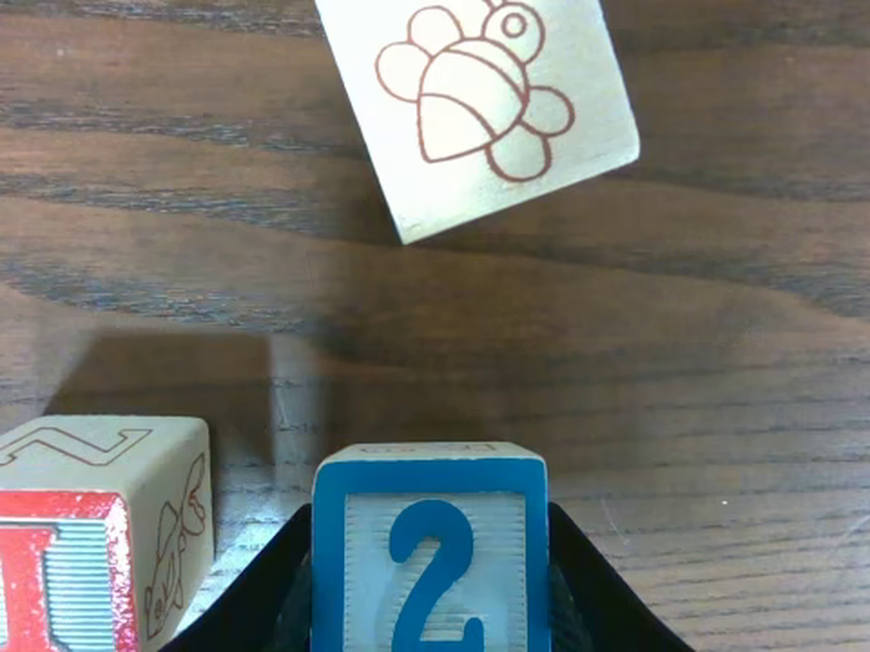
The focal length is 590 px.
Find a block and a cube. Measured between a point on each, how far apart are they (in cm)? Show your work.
Block: at (51, 531), depth ≈ 7.2 cm
Cube: at (483, 78), depth ≈ 6.6 cm
Gap in the image plane ≈ 7.5 cm
Depth gap = 7.2 − 6.6 = 0.6 cm
Total distance = √(gap in the image plane² + depth gap²) = √(7.5² + 0.6²) = 7.5 cm
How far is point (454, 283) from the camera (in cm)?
10.0
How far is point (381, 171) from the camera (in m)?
0.068
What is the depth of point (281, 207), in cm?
9.7
